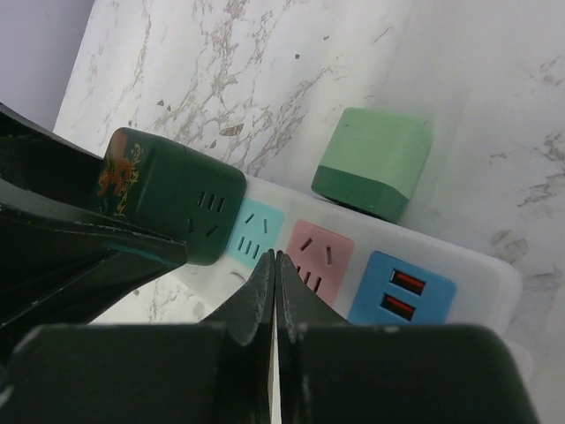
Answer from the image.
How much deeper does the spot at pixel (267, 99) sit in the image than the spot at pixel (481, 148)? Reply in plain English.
The extra depth of the spot at pixel (267, 99) over the spot at pixel (481, 148) is 95 mm.
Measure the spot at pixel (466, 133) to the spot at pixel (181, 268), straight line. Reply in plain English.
The actual distance between the spot at pixel (466, 133) and the spot at pixel (181, 268) is close to 175 mm.
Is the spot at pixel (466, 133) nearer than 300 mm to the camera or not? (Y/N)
Y.
